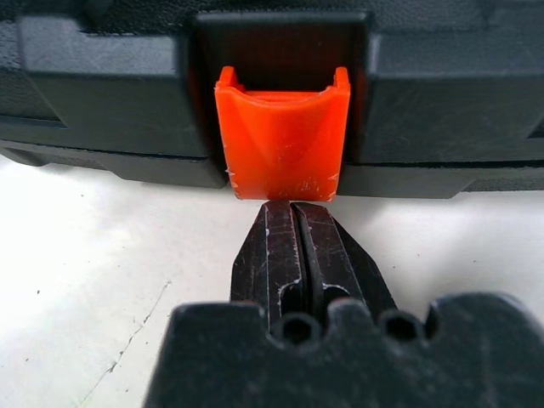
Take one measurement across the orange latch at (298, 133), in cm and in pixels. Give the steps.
Actual size ≈ 2.6 cm
Endpoints: (221, 133), (344, 134)
Size in the image = √((344 - 221)² + (134 - 133)²) = 123 px
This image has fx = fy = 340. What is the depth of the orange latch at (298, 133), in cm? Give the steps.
Distance from the camera = focal length · actual size / size in the image = 340 · 2.6 / 123 = 7.2 cm
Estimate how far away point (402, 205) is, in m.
0.104
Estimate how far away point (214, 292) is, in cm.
10.0
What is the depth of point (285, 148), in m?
0.074
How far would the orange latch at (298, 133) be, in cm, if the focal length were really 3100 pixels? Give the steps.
Distance from the camera = focal length · actual size / size in the image = 3100 · 2.6 / 123 = 65.5 cm
